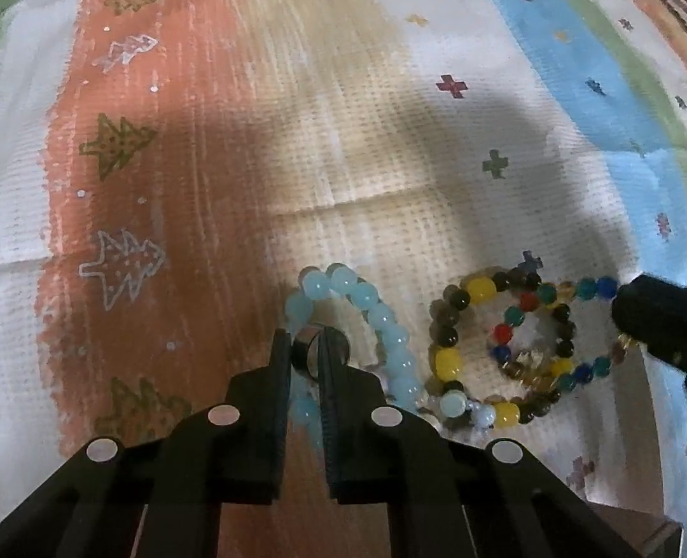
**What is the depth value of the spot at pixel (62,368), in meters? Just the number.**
0.131

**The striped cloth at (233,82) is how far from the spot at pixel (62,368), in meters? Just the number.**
0.165

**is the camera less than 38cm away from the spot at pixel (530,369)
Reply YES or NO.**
YES

